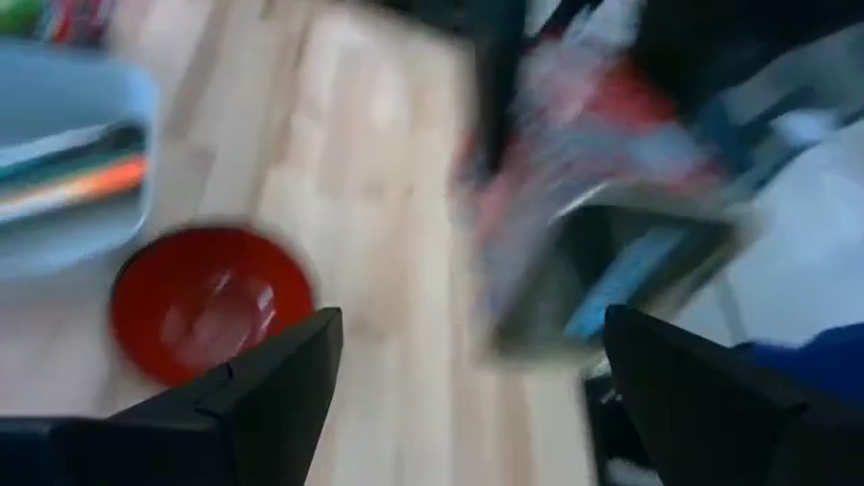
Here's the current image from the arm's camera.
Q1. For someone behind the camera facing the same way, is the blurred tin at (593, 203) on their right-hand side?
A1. yes

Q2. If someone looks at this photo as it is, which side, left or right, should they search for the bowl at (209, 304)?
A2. left

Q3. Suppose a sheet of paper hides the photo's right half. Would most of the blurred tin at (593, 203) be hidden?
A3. yes

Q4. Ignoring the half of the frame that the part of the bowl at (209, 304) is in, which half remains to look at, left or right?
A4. right

